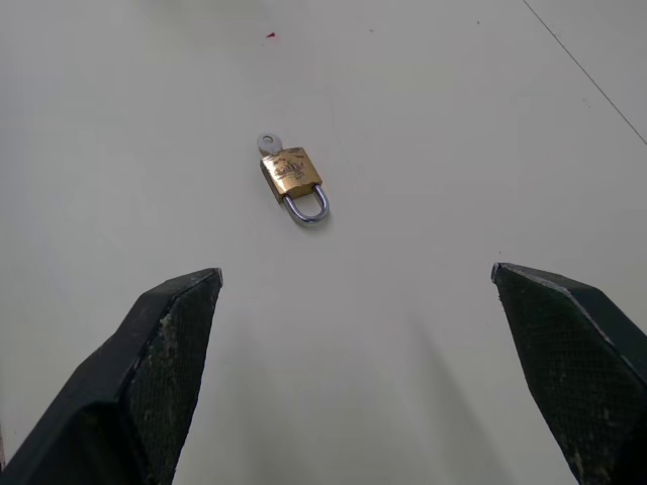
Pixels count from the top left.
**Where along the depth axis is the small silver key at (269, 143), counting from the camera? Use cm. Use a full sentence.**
The small silver key at (269, 143) sits 20.4cm from the camera.

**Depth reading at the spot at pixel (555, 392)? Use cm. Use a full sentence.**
From where the picture was taken, the spot at pixel (555, 392) is about 7.6cm away.

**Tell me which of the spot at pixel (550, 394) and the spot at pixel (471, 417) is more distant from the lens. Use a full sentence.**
Between the spot at pixel (471, 417) and the spot at pixel (550, 394), the one that lies farther from the camera is the spot at pixel (471, 417).

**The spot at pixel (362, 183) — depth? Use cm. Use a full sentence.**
The spot at pixel (362, 183) is at a depth of 20.9cm.

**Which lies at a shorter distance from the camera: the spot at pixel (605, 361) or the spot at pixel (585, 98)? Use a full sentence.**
Weighing the spot at pixel (605, 361) against the spot at pixel (585, 98) for camera distance, the nearer is the spot at pixel (605, 361).

